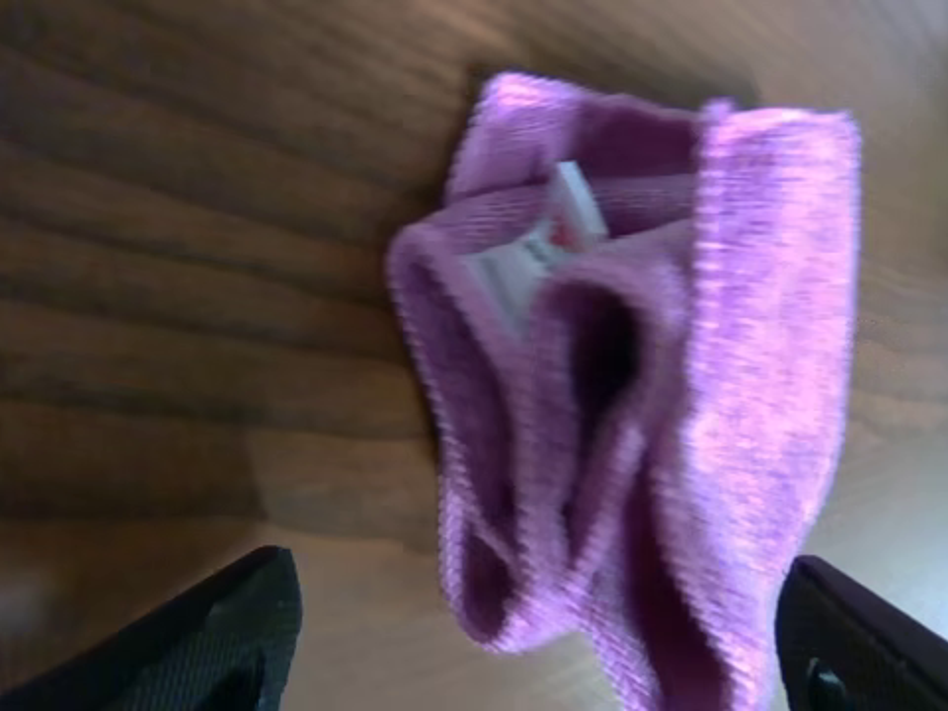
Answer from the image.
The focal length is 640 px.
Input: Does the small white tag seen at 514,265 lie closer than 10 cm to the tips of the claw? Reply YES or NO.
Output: YES.
